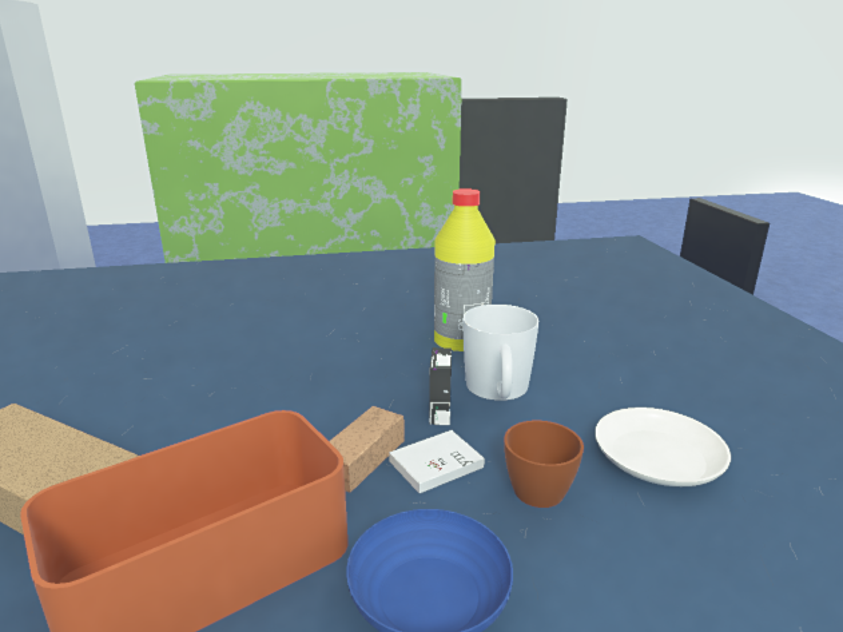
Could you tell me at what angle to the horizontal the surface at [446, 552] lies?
32 deg.
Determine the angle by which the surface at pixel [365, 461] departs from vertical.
1 deg.
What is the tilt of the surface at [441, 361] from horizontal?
1 deg.
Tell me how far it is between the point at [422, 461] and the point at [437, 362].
9.5 centimetres.
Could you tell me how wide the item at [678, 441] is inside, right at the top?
10.3 centimetres.
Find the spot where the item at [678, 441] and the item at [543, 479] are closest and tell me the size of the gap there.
3.8 centimetres.
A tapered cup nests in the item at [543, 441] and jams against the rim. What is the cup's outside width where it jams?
5.6 centimetres.
